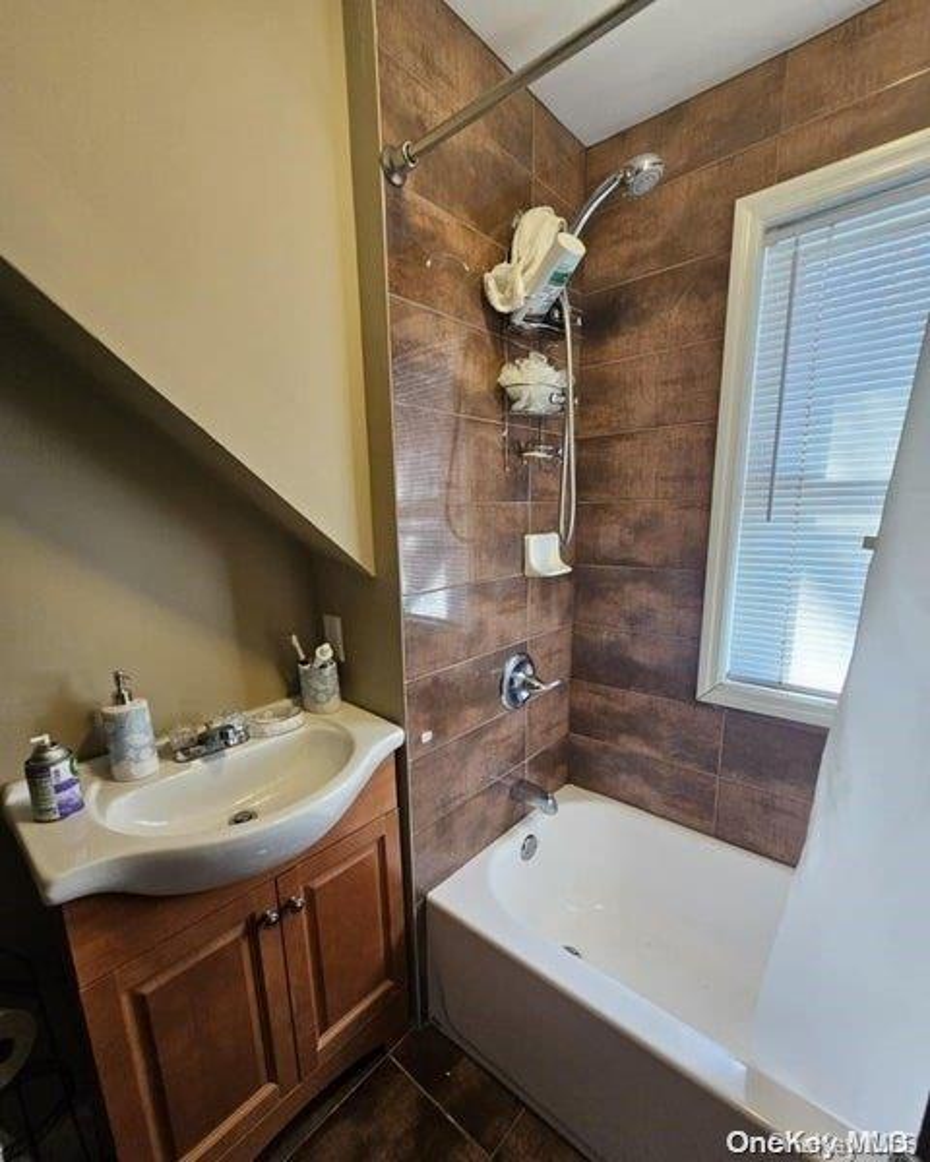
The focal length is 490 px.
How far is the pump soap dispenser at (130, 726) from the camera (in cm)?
100.1
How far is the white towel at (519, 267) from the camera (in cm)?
123.4
